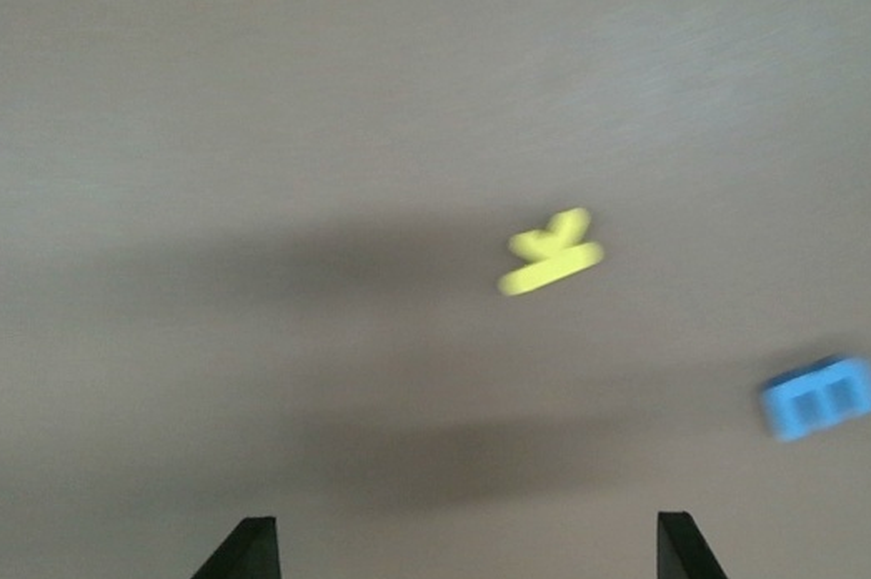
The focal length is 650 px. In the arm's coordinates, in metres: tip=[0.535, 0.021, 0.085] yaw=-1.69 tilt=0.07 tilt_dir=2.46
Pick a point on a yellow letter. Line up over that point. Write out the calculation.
Yellow letter: at (550, 255)
Spot straight below the gripper: (488, 405)
Gap right in the picture ≈ 0.024 m
Gap up in the picture ≈ 0.060 m
Picture right, in the arm's axes = (cos(yaw), sin(yaw)) = (cos(-1.69), sin(-1.69)) = (-0.119, -0.993)
Picture up, in the arm's axes = (-sin(yaw), cos(yaw)) = (0.993, -0.119)
Move = gap right · picture right + gap up · picture up = 0.024 · (-0.119, -0.993) + 0.060 · (0.993, -0.119) = (0.057, -0.031) m
New position = tip + move = (0.535, 0.021) + (0.057, -0.031) = (0.592, -0.010) m
Length of the move = √(0.057² + (-0.031)²) = 0.065 m
Already lined up (within 0.02 m)? 0.065 ≥ 0.02, so no
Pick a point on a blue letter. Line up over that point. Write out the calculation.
Blue letter: at (820, 396)
Spot straight below the gripper: (488, 405)
Gap right in the picture ≈ 0.127 m
Gap up in the picture ≈ 0.005 m
Picture right, in the arm's axes = (cos(yaw), sin(yaw)) = (cos(-1.69), sin(-1.69)) = (-0.119, -0.993)
Picture up, in the arm's axes = (-sin(yaw), cos(yaw)) = (0.993, -0.119)
Move = gap right · picture right + gap up · picture up = 0.127 · (-0.119, -0.993) + 0.005 · (0.993, -0.119) = (-0.010, -0.127) m
New position = tip + move = (0.535, 0.021) + (-0.010, -0.127) = (0.525, -0.106) m
Length of the move = √((-0.010)² + (-0.127)²) = 0.127 m
Already lined up (within 0.02 m)? 0.127 ≥ 0.02, so no
